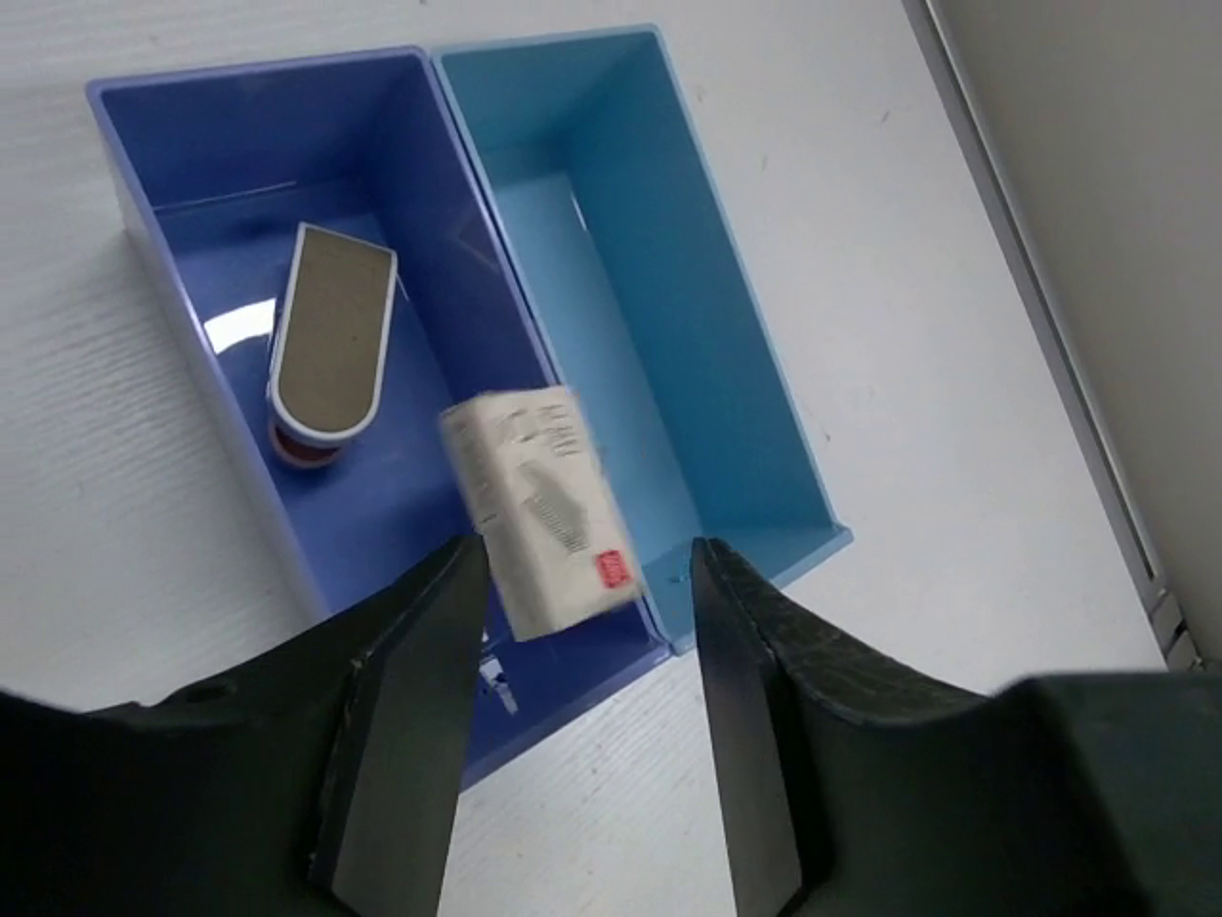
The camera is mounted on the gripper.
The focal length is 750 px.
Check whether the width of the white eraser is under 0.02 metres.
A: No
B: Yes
A
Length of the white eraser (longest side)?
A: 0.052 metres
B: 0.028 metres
A
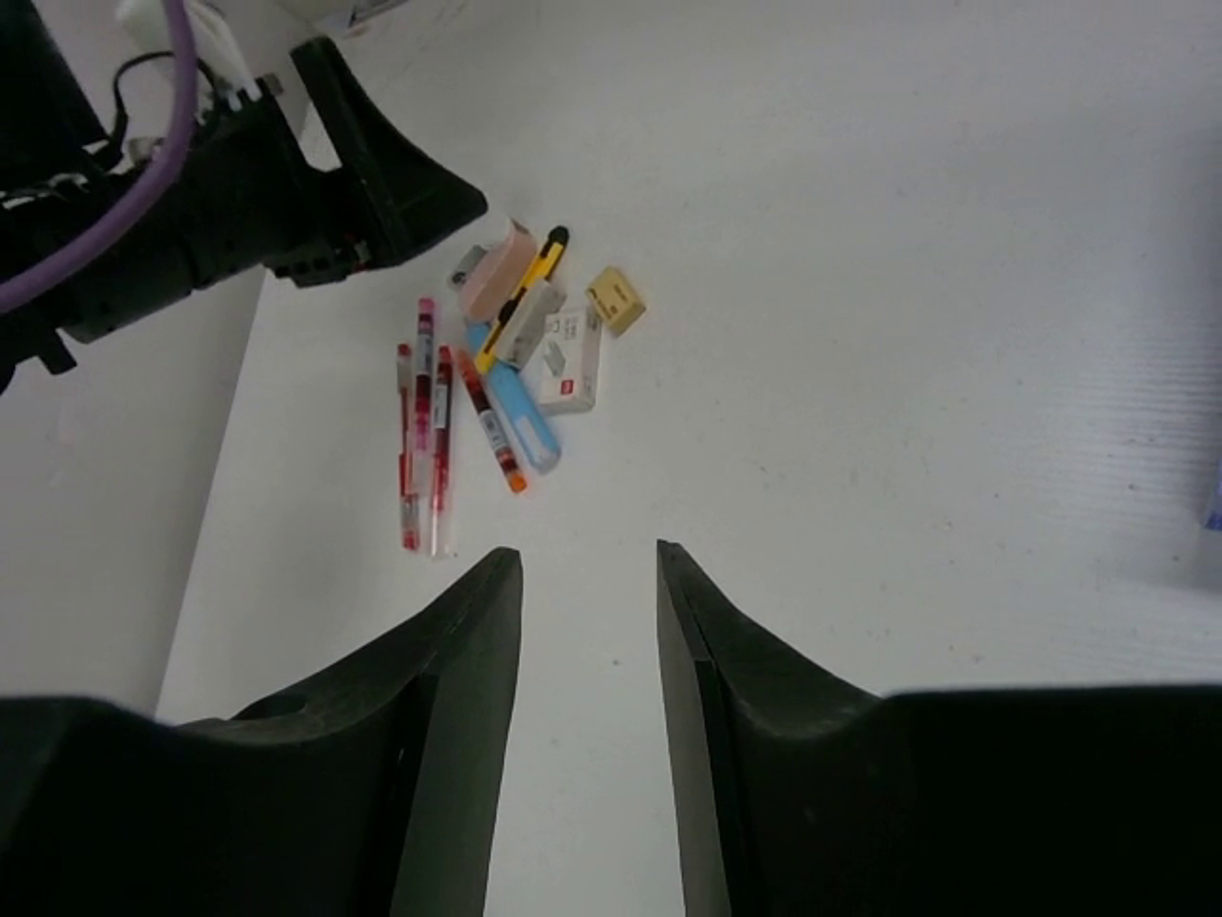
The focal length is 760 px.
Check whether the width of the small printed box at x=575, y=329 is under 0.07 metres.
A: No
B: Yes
B
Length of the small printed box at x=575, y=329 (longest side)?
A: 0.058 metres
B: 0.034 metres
A
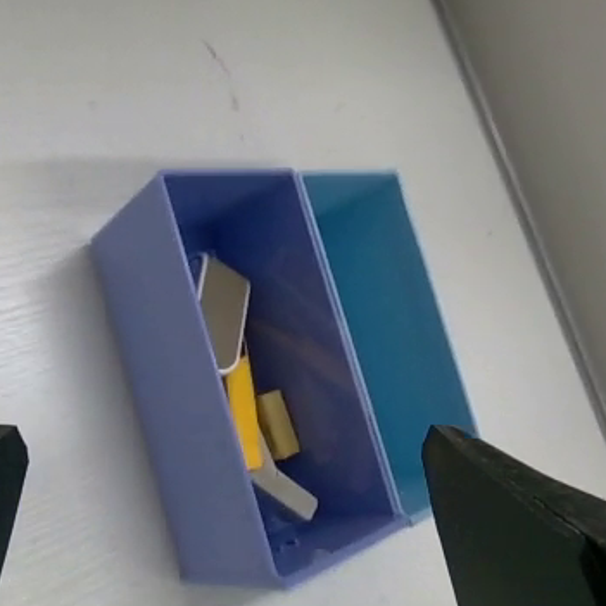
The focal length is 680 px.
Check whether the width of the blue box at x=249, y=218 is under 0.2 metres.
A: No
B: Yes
B
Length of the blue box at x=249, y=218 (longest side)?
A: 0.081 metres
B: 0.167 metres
B
